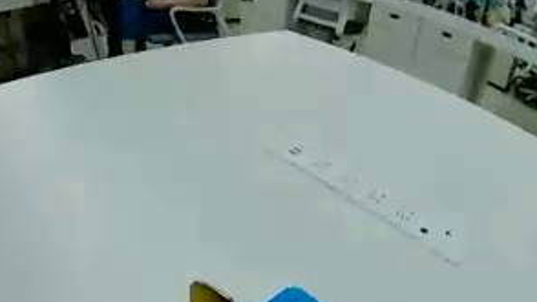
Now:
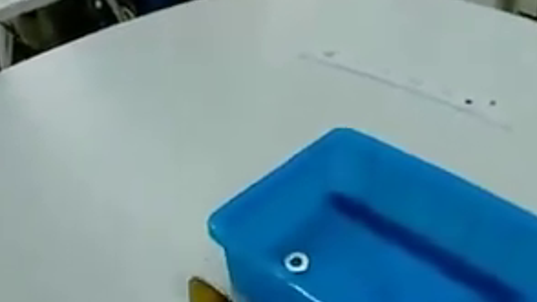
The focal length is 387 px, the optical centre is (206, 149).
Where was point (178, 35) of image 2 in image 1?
[144, 94]
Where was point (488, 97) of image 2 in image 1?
[444, 228]
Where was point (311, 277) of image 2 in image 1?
out of view
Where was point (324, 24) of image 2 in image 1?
[294, 107]
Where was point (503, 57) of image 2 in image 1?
[467, 170]
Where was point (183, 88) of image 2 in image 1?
[141, 172]
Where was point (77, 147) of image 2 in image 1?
[28, 227]
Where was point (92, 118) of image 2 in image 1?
[46, 190]
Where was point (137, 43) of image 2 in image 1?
[102, 95]
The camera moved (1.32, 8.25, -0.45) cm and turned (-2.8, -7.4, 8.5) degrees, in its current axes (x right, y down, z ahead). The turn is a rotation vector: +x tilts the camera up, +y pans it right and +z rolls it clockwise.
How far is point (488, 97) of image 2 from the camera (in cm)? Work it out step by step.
In image 1: (444, 228)
Lens distortion: too large to triangulate
Estimated depth ≈ 35.4 cm
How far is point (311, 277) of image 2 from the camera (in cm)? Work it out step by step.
In image 1: out of view, so can't triangulate
Estimated depth ≈ 21.2 cm
